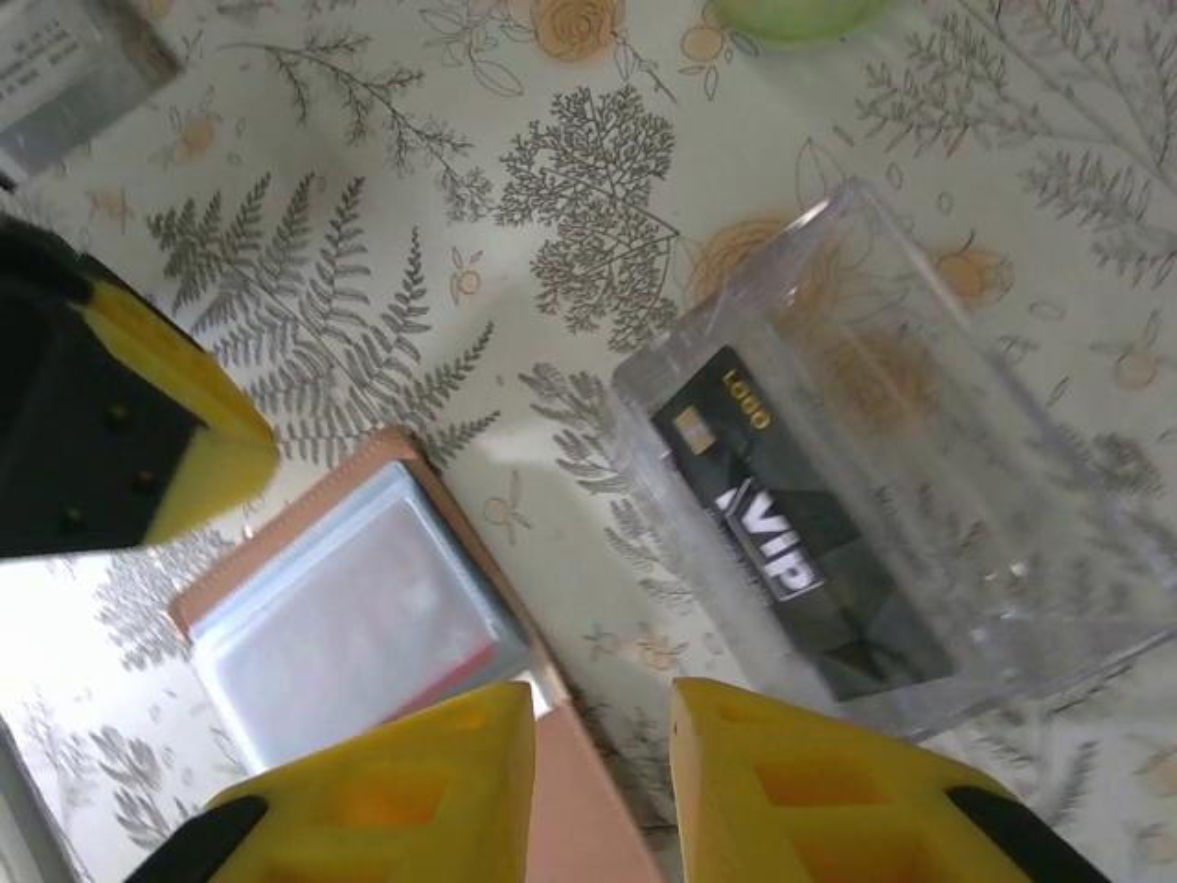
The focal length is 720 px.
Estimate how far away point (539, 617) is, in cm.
21.7
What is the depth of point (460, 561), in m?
0.211
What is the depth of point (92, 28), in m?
0.131
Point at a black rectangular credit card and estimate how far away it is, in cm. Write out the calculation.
Location: (839, 606)
Opposite edges: (679, 392), (886, 689)
Apparent size = √((886 - 679)² + (689 - 392)²) = 362 px
Real size ≈ 8.3 cm
Depth = focal length × real size / apparent size = 720 × 8.3 / 362 = 16.5 cm
